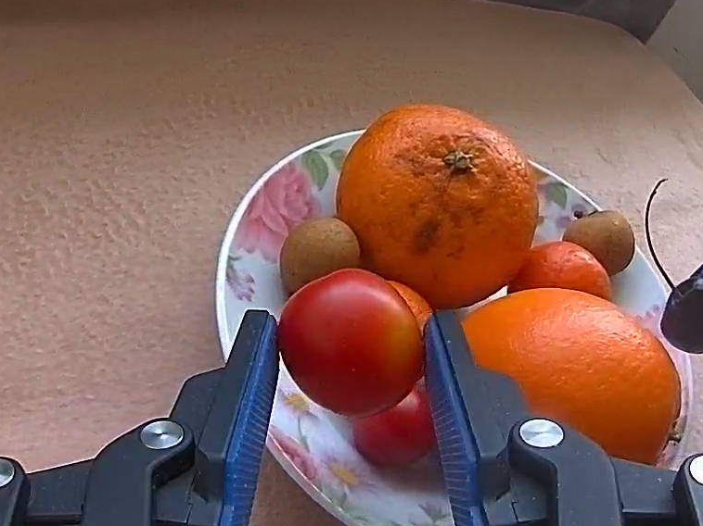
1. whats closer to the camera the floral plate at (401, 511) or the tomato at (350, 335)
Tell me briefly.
Pretty sure it's the tomato.
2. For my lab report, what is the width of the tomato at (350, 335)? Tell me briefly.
Probably around 2.9 cm.
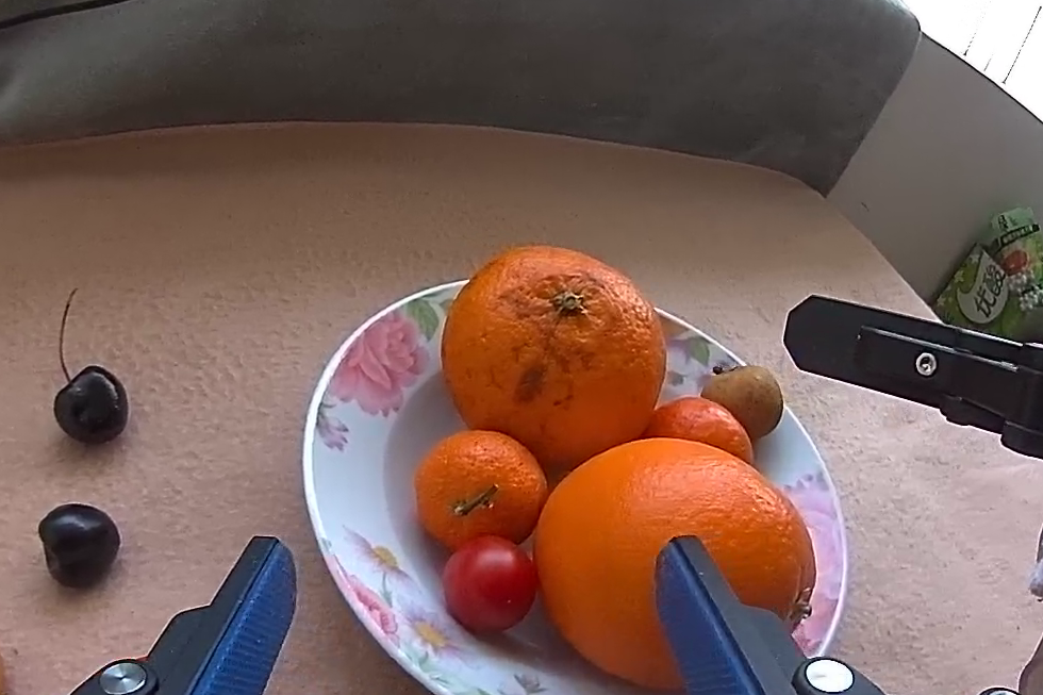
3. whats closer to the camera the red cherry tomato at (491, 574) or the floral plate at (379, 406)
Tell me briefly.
Pretty sure it's the red cherry tomato.
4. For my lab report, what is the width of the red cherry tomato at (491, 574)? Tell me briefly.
Probably around 2.5 cm.
